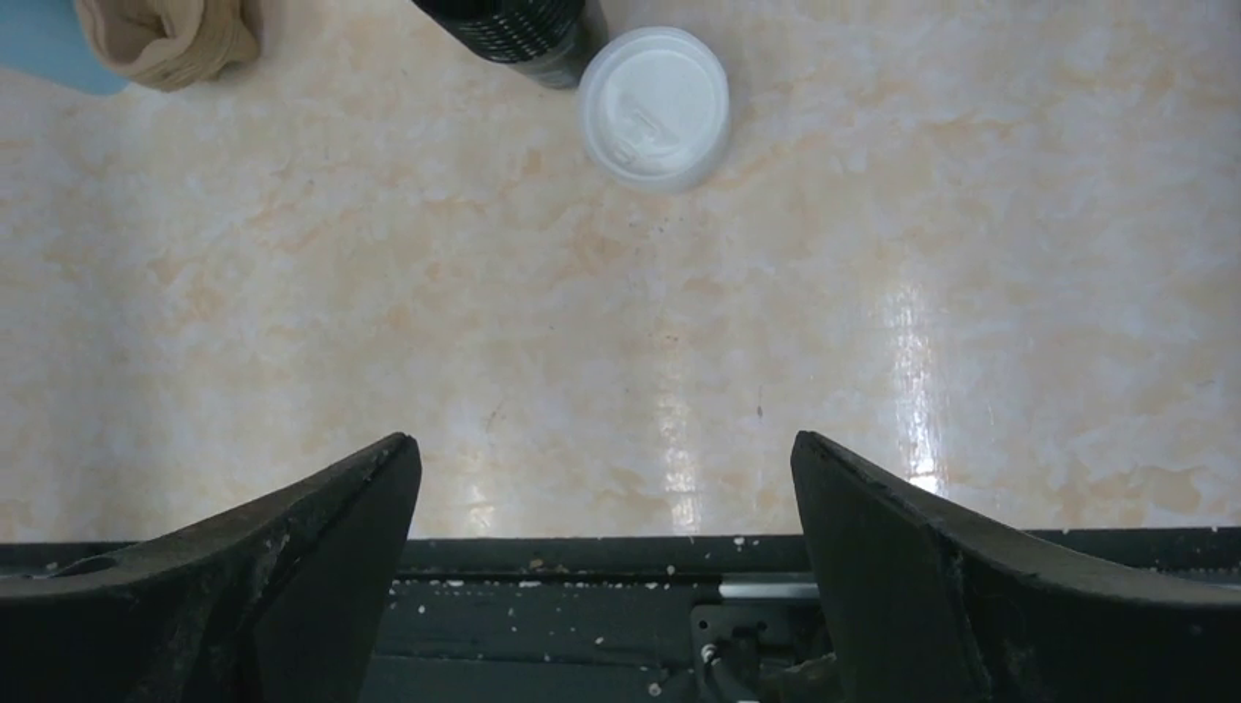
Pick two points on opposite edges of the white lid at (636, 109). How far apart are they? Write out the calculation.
Physical span: about 9.1 cm
Endpoints: (580, 109), (728, 109)
Apparent span = 728 - 580 = 148 px
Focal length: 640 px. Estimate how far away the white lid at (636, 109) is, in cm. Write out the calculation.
Distance = focal length * physical span / apparent span = 640 * 9.1 / 148 = 39.4 cm
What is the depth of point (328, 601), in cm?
10.1
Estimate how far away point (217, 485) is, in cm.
55.0
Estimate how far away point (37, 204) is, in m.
0.578
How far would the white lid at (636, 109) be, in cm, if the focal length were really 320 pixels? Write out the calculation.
Distance = focal length * physical span / apparent span = 320 * 9.1 / 148 = 19.7 cm
